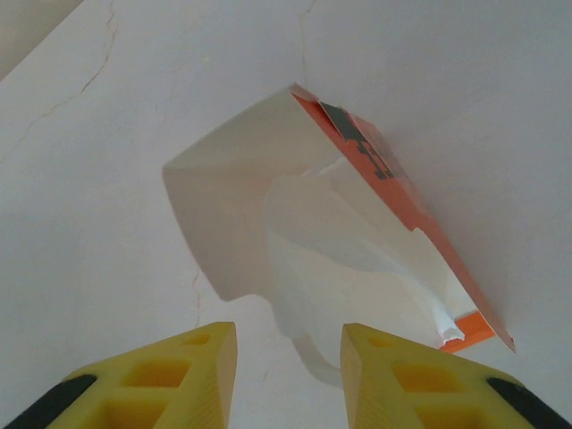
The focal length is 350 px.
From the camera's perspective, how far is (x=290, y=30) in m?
0.231

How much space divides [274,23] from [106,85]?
0.149 meters

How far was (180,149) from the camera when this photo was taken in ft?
0.853

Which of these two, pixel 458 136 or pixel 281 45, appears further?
pixel 281 45

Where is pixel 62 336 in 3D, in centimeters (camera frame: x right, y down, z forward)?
(-19.3, 10.6, 30.1)

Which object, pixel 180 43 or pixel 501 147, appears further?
pixel 180 43

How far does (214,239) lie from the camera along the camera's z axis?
0.412ft

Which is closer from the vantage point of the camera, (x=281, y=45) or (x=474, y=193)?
(x=474, y=193)

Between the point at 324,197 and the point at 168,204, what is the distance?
0.398 ft

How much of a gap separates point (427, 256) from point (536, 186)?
0.067 meters

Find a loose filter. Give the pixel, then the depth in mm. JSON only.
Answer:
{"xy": [349, 260], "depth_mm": 215}

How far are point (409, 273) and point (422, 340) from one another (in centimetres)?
3.9

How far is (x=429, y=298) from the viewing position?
199mm

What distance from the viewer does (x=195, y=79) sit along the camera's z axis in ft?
0.840

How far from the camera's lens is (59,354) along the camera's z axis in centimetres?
30.2

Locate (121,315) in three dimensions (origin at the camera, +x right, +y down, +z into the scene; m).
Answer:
(-0.130, 0.081, 0.279)

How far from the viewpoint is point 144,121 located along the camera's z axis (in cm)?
27.1

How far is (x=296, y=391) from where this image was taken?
0.229 meters
